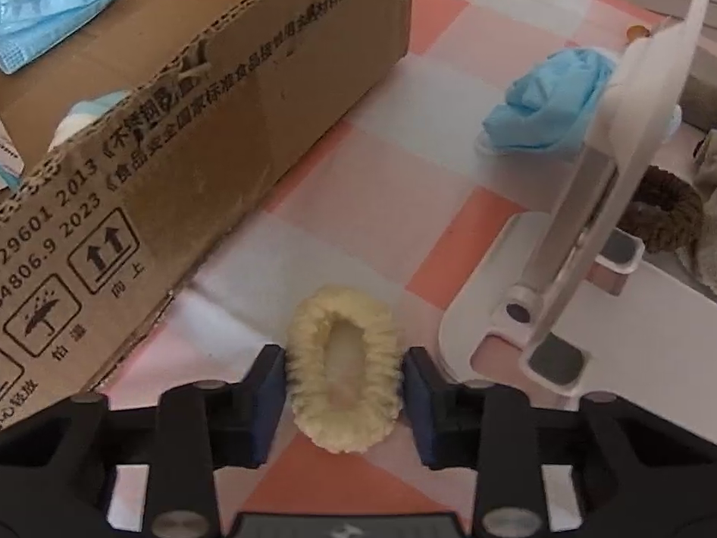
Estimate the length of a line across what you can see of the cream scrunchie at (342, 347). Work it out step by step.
Physical span ≈ 4.4 cm
Edges: (342, 287), (345, 451)
Span in pixels = √((345 - 342)² + (451 - 287)²) = 164 px
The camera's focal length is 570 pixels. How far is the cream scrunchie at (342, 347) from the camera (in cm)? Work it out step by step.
Distance = focal length × physical span / span in pixels = 570 × 4.4 / 164 = 15.3 cm
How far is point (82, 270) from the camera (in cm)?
13.6
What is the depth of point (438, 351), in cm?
17.3
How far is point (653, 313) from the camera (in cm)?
17.2
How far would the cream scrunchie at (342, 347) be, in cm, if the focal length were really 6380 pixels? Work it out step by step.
Distance = focal length × physical span / span in pixels = 6380 × 4.4 / 164 = 171.2 cm
